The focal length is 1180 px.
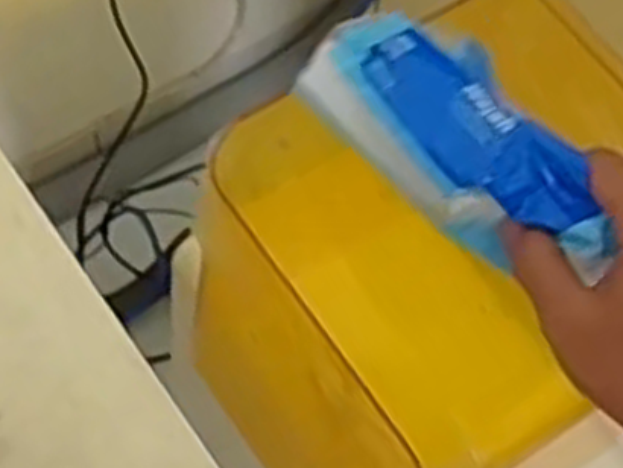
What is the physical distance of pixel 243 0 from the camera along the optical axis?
148.1 centimetres

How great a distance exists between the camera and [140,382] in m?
0.59

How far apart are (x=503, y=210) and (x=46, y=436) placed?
249mm

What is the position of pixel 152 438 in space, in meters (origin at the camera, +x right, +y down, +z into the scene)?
(-0.079, 0.101, 0.578)

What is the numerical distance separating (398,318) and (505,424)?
0.269ft

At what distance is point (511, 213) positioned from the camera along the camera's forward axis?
1.873 ft

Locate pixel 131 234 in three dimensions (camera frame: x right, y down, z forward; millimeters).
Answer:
(-217, 1, 1414)

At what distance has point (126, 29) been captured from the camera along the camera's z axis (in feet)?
4.24

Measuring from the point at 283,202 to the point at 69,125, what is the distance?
27.57 inches

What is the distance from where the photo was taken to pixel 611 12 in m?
1.03

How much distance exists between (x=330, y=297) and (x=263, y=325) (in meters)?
0.07

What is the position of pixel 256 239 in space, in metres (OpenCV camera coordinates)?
(-0.033, 0.003, 0.694)

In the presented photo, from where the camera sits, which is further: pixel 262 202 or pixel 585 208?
pixel 262 202

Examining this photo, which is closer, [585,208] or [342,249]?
[585,208]

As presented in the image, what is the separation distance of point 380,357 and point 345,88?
0.497 feet

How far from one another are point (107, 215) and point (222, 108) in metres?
0.27

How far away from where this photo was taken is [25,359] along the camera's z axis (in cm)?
59.1

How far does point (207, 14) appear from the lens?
1450mm

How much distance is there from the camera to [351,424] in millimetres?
698

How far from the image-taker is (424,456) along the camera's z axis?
645 millimetres
